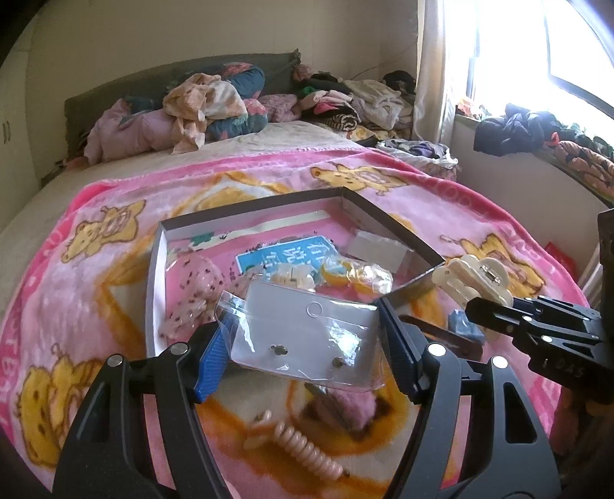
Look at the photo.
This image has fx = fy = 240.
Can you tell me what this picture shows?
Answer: A black gripper holds a clear plastic case over a shallow open box of small accessories on a bed with a pink cartoon-animal blanket, with piles of clothes and a bright window behind.
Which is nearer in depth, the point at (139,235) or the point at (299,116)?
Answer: Of the two, the point at (139,235) and the point at (299,116), the one nearest the camera is the point at (139,235).
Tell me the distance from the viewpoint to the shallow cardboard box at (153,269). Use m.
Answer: The shallow cardboard box at (153,269) is at a depth of 0.215 meters.
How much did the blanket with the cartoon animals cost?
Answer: The photo can't tell me what the blanket cost.
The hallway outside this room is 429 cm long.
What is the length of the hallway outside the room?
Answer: The hallway is 429 cm long.
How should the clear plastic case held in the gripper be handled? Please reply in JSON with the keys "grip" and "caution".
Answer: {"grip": "Hold it gently by opposite edges and keep it level", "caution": "Avoid squeezing hard, as thin clear plastic may crack or pop open"}
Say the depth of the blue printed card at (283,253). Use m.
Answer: The camera depth at the blue printed card at (283,253) is 0.289 meters.
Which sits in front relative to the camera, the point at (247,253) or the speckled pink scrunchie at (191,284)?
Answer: The nearer to the camera, of the point at (247,253) and the speckled pink scrunchie at (191,284), is the speckled pink scrunchie at (191,284).
